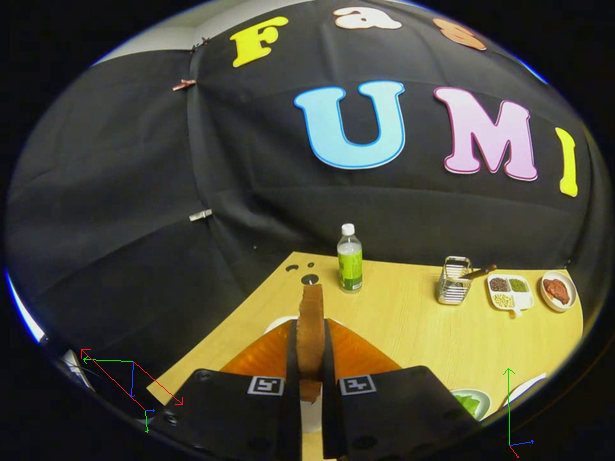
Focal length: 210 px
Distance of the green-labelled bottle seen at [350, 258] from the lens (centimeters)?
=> Roughly 49.3 cm.
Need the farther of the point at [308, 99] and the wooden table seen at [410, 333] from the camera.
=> The point at [308, 99].
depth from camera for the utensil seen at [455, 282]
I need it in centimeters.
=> Roughly 38.6 cm.
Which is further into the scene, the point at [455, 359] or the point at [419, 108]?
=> The point at [419, 108].
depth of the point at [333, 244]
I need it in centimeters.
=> Roughly 73.3 cm.
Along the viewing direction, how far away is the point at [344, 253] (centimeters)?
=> Roughly 49.4 cm.
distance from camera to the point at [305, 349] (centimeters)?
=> Roughly 9.5 cm.
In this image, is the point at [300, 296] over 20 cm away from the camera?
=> Yes.
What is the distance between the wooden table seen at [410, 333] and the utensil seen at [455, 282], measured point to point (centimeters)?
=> Roughly 17.1 cm.
